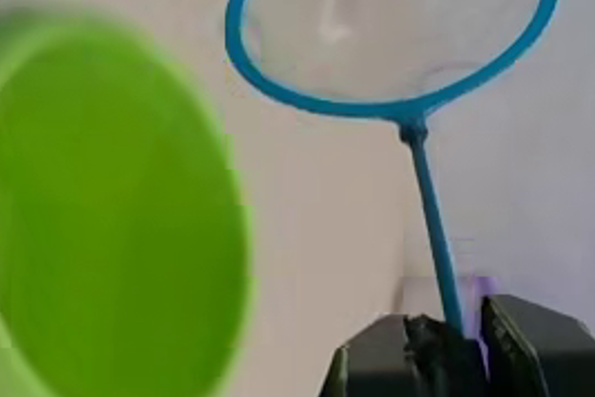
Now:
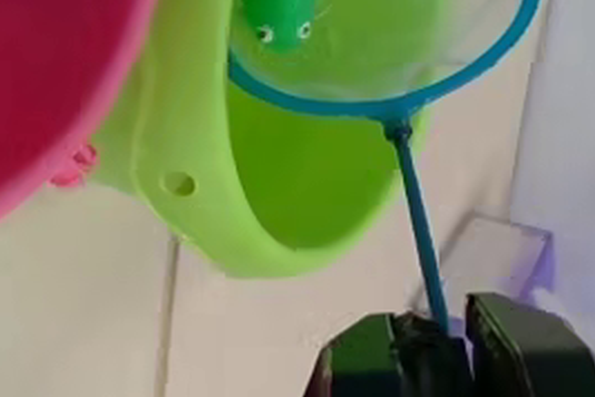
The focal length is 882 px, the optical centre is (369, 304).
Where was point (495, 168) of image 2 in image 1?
[413, 240]
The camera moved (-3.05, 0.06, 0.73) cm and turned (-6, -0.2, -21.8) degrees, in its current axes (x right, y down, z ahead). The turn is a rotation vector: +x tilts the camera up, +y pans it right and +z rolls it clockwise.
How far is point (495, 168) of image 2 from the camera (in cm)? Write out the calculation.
Match in image 1: (413, 240)
Lens distortion: small
Corrected for the turn = (413, 240) rotated by (6, 0.2, 21.8) degrees = (455, 170)
Disparity in x = 455 - 495 = -40 px
Pixels from centre = 455 - 369 = 86 px
Depth = (focal length × move right - pixels from centre × move ahead) / disparity = (882 × (-3.05) - 86 × 0.73) / (-40) = (-2690.1 - 62.78) / (-40) = -2752.88 / (-40) = 68.8 cm
